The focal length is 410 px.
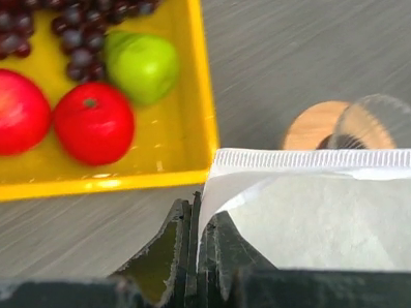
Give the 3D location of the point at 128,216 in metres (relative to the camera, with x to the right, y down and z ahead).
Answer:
(-0.079, 0.065, 0.420)

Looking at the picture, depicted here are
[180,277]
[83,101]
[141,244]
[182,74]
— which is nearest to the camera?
[180,277]

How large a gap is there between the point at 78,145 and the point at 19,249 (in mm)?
119

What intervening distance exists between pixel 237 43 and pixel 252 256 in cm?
44.3

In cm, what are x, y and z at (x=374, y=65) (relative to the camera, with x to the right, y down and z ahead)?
(23.7, -12.4, 56.8)

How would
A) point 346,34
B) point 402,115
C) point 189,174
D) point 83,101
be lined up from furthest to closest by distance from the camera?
1. point 346,34
2. point 189,174
3. point 83,101
4. point 402,115

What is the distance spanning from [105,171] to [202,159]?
10.0 cm

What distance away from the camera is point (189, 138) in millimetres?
435

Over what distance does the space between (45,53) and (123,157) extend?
0.443ft

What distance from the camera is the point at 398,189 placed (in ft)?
0.460

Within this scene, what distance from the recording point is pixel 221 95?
0.482 m

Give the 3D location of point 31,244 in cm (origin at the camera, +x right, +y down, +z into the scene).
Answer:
(-16.6, 8.7, 38.6)

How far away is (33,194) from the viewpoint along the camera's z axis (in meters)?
0.341

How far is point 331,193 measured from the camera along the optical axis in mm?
146

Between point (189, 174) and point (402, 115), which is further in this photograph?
point (189, 174)

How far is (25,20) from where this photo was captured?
0.388 meters

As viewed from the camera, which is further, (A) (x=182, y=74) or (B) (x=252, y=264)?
(A) (x=182, y=74)

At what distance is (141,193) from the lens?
0.429 m

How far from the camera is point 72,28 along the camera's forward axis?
1.318 feet

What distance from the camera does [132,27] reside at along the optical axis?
0.456 metres

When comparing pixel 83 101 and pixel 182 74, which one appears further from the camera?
pixel 182 74

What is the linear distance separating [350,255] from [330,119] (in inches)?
8.94

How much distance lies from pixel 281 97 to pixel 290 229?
0.381 meters
